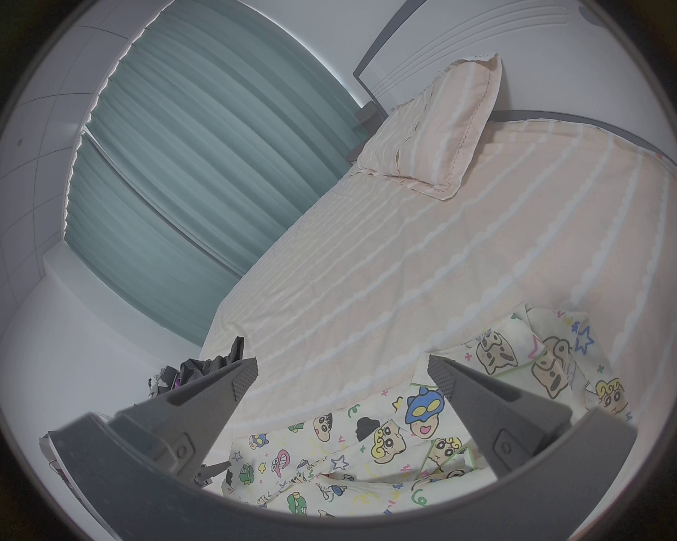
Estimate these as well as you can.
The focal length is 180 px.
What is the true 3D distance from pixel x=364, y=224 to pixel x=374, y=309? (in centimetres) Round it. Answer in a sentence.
A string stretched from pixel x=364, y=224 to pixel x=374, y=309 would measure 28 centimetres.
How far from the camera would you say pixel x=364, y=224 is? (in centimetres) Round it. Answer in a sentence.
Relative to the camera, pixel x=364, y=224 sits at a depth of 50 centimetres.
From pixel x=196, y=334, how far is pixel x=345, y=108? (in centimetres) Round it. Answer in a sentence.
Measured in 3D, the distance from pixel x=196, y=334 to pixel x=345, y=108 is 290 centimetres.
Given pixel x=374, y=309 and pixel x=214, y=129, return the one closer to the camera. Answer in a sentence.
Between pixel x=374, y=309 and pixel x=214, y=129, the one that comes first in depth is pixel x=374, y=309.
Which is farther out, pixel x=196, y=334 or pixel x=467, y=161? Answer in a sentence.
Between pixel x=196, y=334 and pixel x=467, y=161, the object deeper in the scene is pixel x=196, y=334.
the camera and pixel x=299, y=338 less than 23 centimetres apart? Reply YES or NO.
NO.
